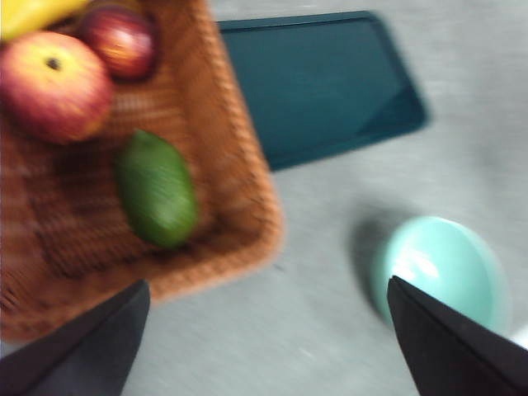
Which is at less depth: the grey table at column 478, row 74 or the smaller dark red apple at column 120, row 40?
The smaller dark red apple, by the look of it.
the depth at the brown woven wicker basket at column 240, row 181? Answer in centimeters.
The camera is 29.6 centimetres from the brown woven wicker basket at column 240, row 181.
Whats the length of the dark green oval avocado at column 156, row 190
Answer in centimeters.
I'd say 8.9 centimetres.
Determine the physical width of the dark green oval avocado at column 156, row 190. Answer in centimeters.
The dark green oval avocado at column 156, row 190: about 5.0 centimetres.
